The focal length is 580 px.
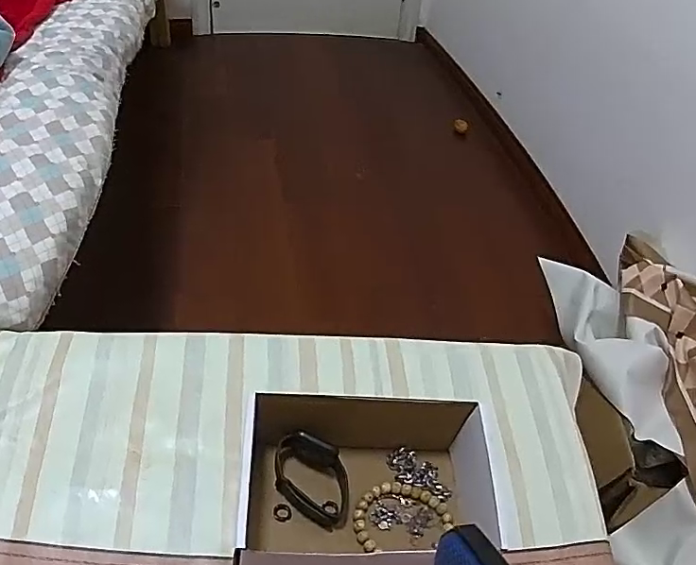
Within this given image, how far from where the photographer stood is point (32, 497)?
1.244 ft

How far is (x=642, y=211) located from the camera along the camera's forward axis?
1159mm

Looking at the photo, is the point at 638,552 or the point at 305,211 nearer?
the point at 638,552

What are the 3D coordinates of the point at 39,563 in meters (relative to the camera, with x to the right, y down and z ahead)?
(-0.219, 0.207, 0.343)

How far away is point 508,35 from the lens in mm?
1676

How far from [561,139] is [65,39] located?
122.7 centimetres

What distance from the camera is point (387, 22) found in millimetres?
2349

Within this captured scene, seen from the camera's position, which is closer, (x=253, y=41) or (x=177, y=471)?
(x=177, y=471)

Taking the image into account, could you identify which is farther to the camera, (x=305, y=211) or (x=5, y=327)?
(x=305, y=211)

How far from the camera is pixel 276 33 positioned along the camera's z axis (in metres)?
2.307

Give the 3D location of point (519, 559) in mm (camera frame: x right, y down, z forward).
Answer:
(151, 213, 418)

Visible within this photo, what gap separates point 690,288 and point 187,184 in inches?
46.66

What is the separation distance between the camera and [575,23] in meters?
1.311

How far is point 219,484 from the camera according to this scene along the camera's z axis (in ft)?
1.388

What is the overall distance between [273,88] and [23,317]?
154.7 centimetres

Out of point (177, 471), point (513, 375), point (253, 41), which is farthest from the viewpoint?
point (253, 41)

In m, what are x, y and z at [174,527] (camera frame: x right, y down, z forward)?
(-0.124, 0.183, 0.389)

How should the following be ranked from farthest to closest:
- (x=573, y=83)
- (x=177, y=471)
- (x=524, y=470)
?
(x=573, y=83) → (x=524, y=470) → (x=177, y=471)

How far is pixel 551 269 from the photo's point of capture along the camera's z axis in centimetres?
111.6

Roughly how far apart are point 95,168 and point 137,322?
0.428 metres

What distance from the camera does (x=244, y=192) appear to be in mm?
1441

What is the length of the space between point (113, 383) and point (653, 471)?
81.7cm

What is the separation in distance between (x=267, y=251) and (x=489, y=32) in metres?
1.163
